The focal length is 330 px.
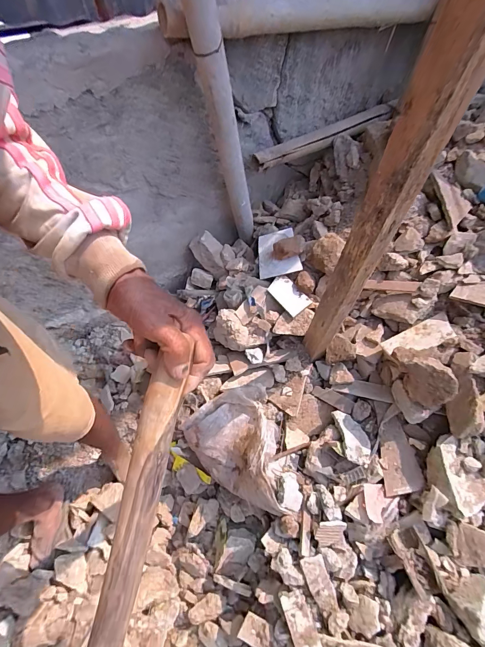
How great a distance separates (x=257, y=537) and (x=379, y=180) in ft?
2.763

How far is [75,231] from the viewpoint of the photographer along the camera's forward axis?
0.988ft

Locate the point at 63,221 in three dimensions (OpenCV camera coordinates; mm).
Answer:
(-165, -94, 304)

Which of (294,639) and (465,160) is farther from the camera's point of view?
(465,160)

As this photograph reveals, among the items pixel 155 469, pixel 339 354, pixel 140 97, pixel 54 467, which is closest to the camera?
pixel 155 469

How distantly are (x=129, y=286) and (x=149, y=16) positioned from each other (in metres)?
0.660

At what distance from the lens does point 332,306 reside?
0.705m

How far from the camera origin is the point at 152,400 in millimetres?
308

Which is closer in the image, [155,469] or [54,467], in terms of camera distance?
[155,469]

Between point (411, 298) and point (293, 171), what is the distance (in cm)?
66.1

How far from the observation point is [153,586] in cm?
81.7

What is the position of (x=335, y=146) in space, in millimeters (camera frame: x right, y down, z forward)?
(300, -568, 1062)

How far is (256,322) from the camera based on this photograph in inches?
36.90

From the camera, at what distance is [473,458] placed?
0.657 meters

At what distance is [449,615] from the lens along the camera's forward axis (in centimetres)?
61.5

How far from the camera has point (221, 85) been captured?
0.684 metres

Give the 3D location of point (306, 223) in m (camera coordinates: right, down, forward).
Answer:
(0.204, -0.319, 1.051)

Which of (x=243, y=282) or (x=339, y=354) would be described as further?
(x=243, y=282)

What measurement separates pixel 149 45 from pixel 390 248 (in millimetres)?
719

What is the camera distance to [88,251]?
0.308 metres

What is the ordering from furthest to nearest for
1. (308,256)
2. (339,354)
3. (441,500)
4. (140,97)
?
(308,256)
(339,354)
(140,97)
(441,500)

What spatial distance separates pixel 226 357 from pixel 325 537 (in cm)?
48.4

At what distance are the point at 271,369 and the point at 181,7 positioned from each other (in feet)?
2.574
